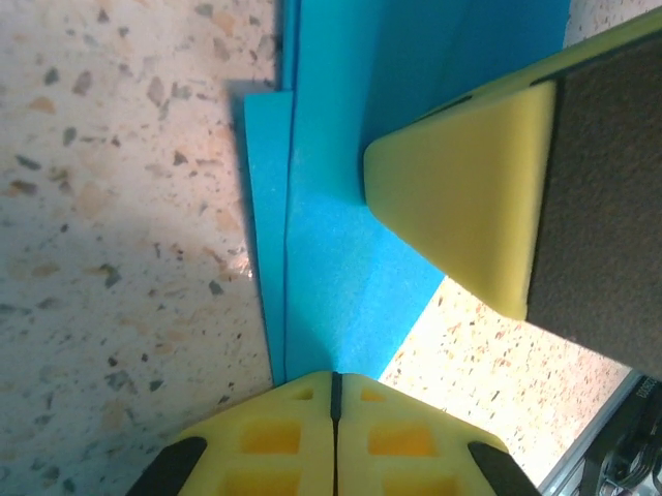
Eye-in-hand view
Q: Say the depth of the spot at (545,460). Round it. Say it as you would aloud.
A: eight inches
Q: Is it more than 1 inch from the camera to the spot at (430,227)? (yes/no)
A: yes
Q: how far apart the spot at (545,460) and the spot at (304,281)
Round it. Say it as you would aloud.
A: eight inches
